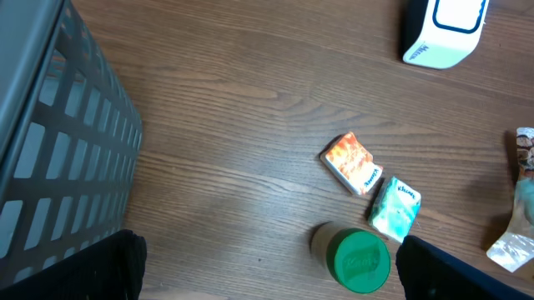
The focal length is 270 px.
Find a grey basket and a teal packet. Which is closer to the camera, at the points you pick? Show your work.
Grey basket: pixel (71, 134), depth ≈ 15.8 cm
Teal packet: pixel (397, 202), depth ≈ 36.5 cm
Compare the depths: 15.8 < 36.5
Closer to the camera: grey basket
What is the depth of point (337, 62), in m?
0.415
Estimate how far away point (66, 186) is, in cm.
16.3
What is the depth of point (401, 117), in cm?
41.7
